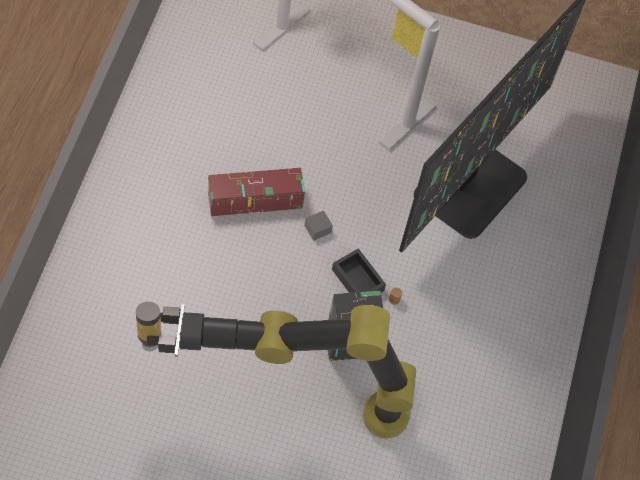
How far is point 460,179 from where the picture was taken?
2.875 m

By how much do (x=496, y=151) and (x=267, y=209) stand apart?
0.524m

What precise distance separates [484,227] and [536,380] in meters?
0.352

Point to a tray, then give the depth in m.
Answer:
[357,273], 2.908 m

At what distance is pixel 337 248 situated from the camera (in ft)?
9.631

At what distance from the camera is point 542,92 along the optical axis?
3.028 metres

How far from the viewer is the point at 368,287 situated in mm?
2895

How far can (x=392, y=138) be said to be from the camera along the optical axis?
10.052 feet

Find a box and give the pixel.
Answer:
(256, 191)

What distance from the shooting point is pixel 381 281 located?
2872 millimetres

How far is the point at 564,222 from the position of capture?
3.014m

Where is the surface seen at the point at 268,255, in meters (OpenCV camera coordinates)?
(-0.106, 0.032, 2.914)

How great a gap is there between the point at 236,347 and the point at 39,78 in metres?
1.630

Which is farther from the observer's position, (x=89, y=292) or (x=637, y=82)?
(x=637, y=82)

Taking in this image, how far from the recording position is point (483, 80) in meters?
3.174

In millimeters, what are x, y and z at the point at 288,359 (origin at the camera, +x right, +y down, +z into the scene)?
(-56, 214, 2535)

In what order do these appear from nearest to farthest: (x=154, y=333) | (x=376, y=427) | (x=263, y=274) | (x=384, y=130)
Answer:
(x=154, y=333)
(x=376, y=427)
(x=263, y=274)
(x=384, y=130)

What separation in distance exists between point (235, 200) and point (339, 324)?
54.4 centimetres

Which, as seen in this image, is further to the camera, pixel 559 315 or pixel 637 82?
pixel 637 82
